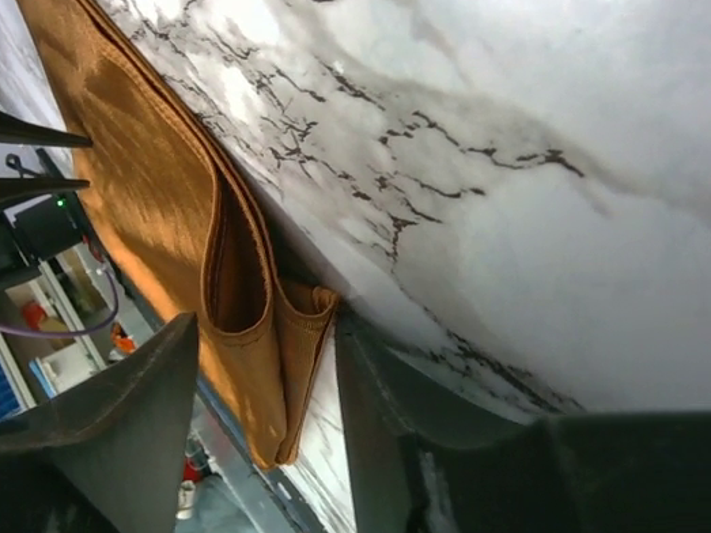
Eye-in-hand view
[request] From the wrist camera view, how far is the napkin @ (142,157) from the fingertips? Answer in a sentence.
[reply] The separation between the fingertips and the napkin @ (142,157) measures 11.7 cm.
